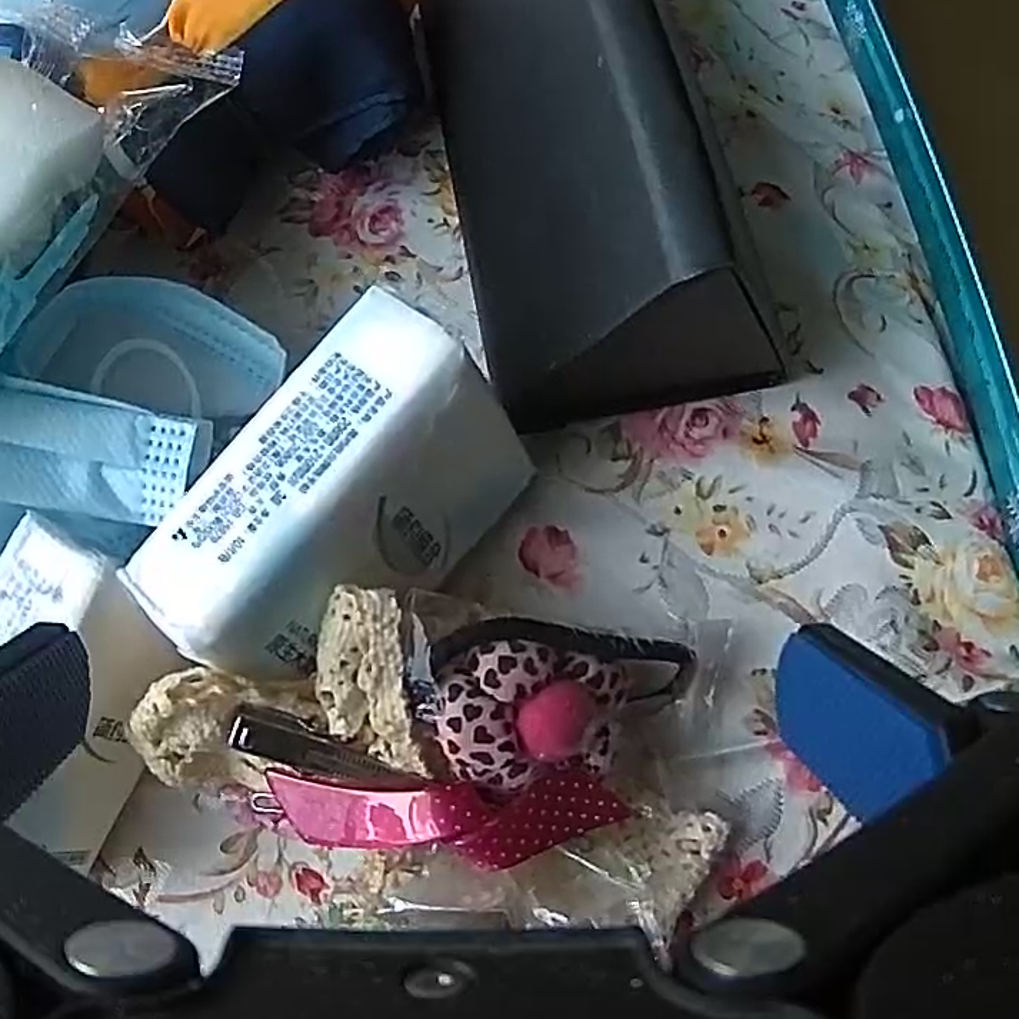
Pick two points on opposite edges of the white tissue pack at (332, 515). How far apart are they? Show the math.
Real span ≈ 6.8 cm
Opposite edges: (201, 661), (471, 361)
Span in the image = √((471 - 201)² + (661 - 361)²) = 404 px
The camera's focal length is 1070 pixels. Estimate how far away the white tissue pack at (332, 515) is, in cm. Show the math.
Depth = focal length × real span / span in the image = 1070 × 6.8 / 404 = 18.0 cm
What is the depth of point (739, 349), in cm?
20.0
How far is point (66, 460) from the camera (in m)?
0.191
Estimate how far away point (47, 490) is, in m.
0.190
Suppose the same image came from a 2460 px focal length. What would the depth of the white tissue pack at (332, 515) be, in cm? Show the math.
Depth = focal length × real span / span in the image = 2460 × 6.8 / 404 = 41.4 cm
